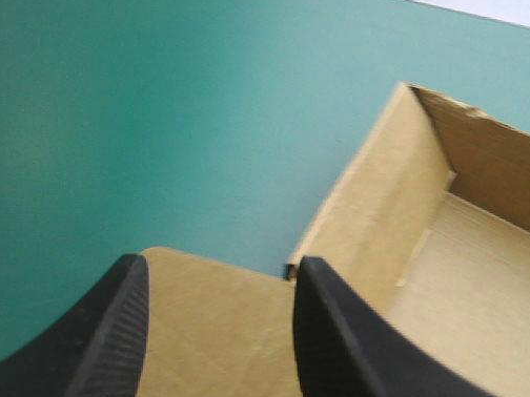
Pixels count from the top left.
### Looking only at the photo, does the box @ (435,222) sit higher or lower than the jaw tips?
higher

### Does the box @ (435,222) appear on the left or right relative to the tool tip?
right

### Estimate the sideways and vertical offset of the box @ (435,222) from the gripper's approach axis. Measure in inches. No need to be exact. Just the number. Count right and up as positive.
7, -5

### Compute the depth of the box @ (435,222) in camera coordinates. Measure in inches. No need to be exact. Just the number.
17

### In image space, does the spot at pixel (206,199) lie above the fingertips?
yes

